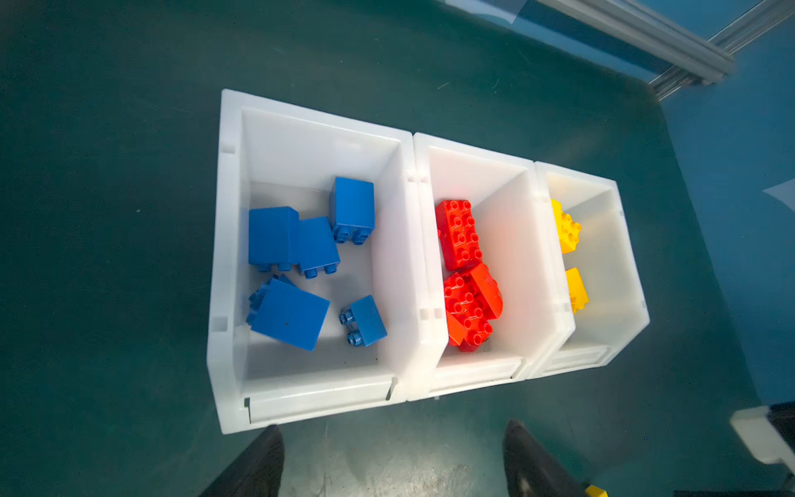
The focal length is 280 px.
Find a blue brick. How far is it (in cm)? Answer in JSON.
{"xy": [352, 201], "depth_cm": 22.1}
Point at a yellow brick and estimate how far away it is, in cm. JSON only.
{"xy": [569, 228], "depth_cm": 30.9}
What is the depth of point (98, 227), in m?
0.18
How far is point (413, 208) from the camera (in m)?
0.19
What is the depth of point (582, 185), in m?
0.29
